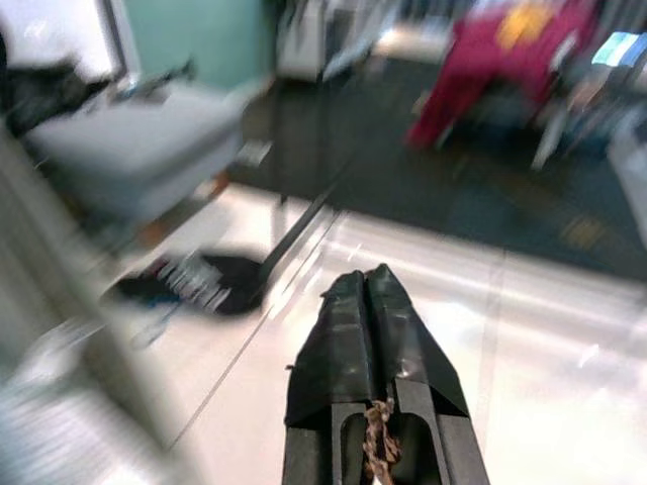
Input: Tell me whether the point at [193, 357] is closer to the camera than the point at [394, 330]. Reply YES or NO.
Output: NO.
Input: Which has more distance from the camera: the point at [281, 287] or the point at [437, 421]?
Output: The point at [281, 287].
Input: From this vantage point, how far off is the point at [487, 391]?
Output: ~868 millimeters.
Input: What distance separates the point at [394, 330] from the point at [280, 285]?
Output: ~1037 millimeters.
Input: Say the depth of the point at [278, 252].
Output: ~1058 millimeters.
